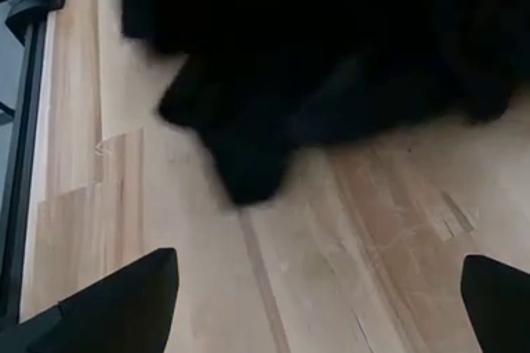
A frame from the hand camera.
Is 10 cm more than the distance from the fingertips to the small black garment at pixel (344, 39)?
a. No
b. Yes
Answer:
a. No
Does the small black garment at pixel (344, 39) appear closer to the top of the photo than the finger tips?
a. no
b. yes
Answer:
b. yes
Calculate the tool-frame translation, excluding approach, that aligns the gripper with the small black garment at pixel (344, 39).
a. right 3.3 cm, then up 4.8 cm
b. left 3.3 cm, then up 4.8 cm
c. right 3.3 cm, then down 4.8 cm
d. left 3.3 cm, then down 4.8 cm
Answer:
a. right 3.3 cm, then up 4.8 cm
